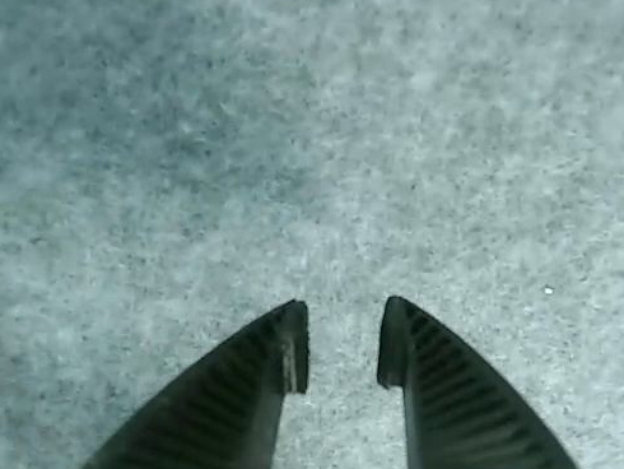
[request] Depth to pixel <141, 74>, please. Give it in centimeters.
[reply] 14.6
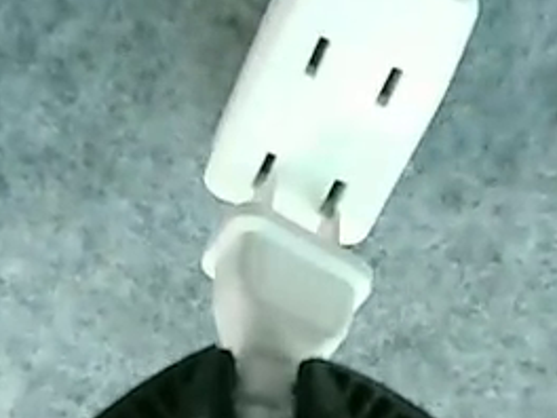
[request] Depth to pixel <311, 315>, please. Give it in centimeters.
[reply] 13.2
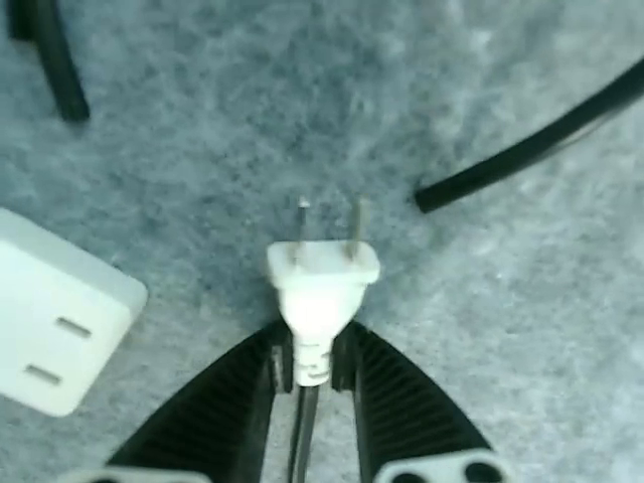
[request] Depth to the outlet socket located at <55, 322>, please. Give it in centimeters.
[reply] 11.3
